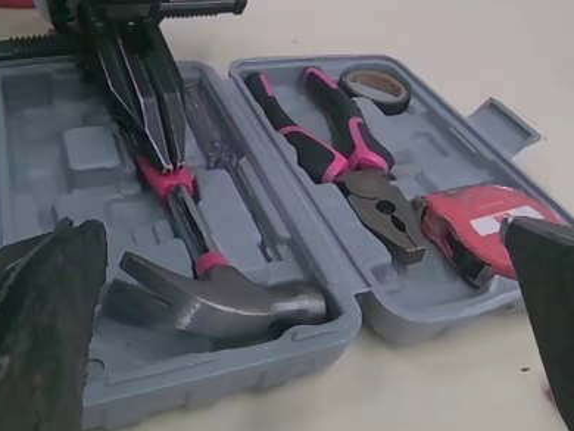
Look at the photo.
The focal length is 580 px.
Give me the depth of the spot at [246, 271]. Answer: 21.8 centimetres
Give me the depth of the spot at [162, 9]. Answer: 25.6 centimetres
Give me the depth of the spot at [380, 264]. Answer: 23.5 centimetres
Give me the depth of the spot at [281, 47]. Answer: 39.5 centimetres
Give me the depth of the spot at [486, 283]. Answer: 24.4 centimetres
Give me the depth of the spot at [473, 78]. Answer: 41.7 centimetres
